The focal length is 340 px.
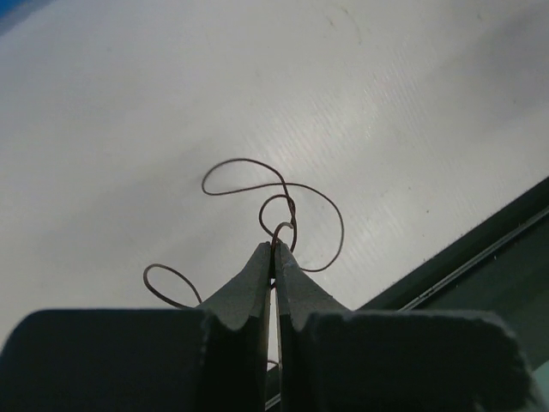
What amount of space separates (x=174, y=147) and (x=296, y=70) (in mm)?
121

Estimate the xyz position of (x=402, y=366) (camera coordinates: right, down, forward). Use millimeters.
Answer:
(11, 13, 29)

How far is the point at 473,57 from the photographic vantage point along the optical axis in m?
0.298

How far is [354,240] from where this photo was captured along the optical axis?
0.308 m

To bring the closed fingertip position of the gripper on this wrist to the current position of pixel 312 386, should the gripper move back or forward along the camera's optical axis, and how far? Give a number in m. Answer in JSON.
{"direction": "back", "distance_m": 0.116}

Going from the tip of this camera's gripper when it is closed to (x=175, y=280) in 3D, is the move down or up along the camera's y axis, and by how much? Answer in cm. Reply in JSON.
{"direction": "down", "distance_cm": 4.0}

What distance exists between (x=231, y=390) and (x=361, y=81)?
0.954 ft

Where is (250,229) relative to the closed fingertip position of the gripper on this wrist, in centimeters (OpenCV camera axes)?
(-1.9, -0.4, 14.5)

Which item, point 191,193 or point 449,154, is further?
point 449,154

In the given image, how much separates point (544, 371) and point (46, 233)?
1.638 ft

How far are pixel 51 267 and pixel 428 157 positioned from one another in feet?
1.127

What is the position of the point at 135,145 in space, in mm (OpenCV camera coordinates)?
(-113, -57, 273)

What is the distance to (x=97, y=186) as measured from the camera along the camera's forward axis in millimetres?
274

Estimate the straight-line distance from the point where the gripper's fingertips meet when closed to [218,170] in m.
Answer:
0.152

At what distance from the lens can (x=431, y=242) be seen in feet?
1.046

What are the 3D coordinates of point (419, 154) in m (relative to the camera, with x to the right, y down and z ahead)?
(0.133, -0.056, 0.305)

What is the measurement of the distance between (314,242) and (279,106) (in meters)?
0.123

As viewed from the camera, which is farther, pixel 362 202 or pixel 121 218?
pixel 362 202

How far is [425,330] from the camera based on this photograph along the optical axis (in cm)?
3.1

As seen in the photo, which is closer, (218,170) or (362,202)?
(218,170)

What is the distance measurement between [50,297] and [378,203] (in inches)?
11.70

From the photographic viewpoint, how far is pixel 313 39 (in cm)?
27.9

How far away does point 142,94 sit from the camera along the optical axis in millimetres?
268

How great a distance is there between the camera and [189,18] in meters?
0.265

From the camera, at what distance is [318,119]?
0.289 metres
